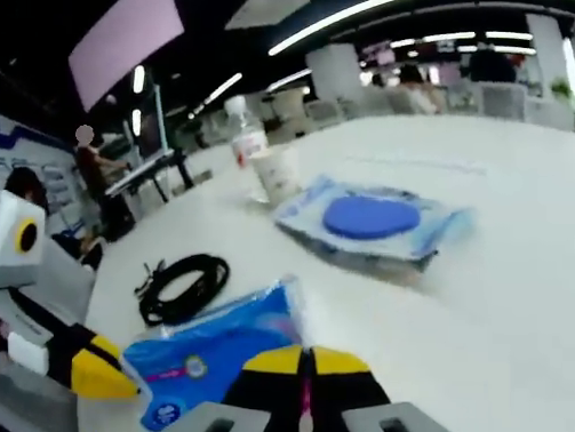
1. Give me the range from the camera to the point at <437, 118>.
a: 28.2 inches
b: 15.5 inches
a
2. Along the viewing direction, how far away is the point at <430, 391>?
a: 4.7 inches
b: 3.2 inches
b
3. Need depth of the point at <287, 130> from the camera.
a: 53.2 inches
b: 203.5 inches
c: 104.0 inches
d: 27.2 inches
b
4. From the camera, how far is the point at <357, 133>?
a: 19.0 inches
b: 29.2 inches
b
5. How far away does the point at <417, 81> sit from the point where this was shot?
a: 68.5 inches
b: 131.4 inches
a
